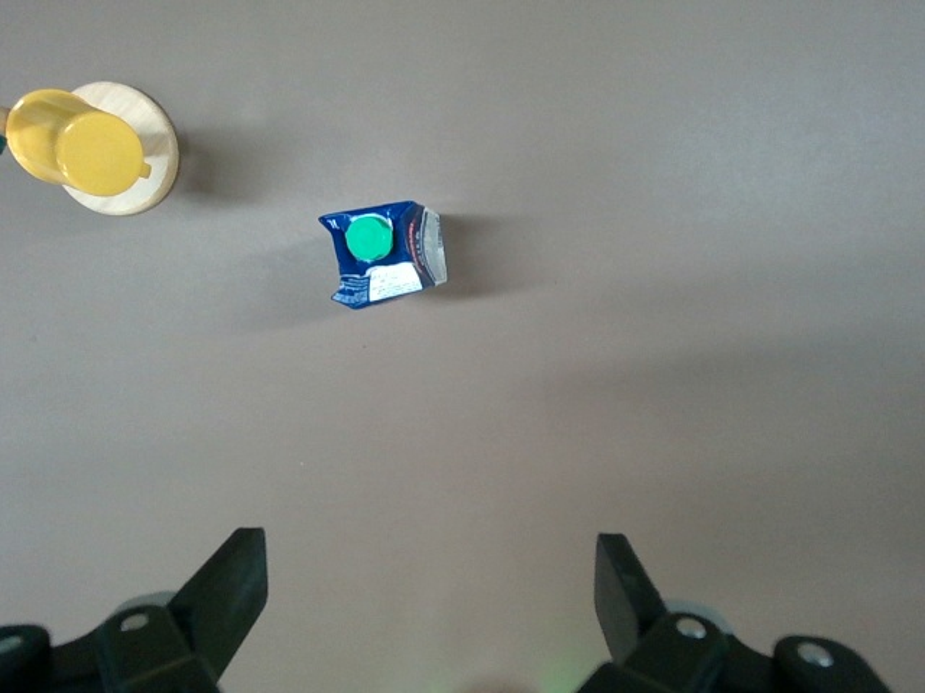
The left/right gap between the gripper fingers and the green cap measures 6 centimetres to the left.
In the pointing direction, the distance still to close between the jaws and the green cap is 24 centimetres.
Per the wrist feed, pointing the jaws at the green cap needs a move up.
